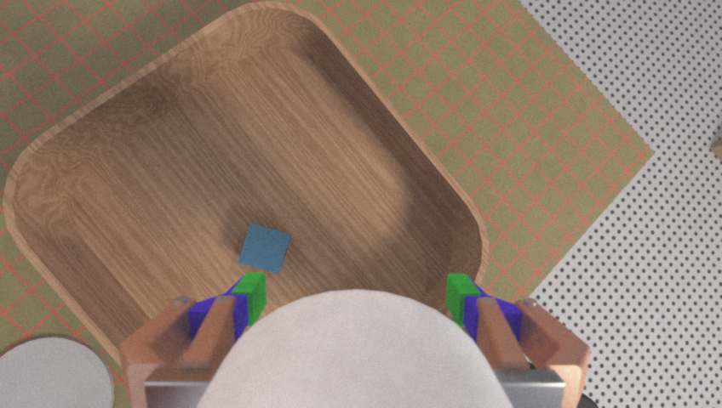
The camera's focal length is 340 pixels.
If I drew a straight line from the block @ (265, 248) to the coaster @ (54, 376), how long would it be?
Answer:
201 millimetres
Where along the depth axis is the surface at (575, 256), counting from the camera?
Answer:
1283 millimetres
How far are the bin @ (230, 163) and the surface at (439, 285) from each other?
Answer:
231 millimetres
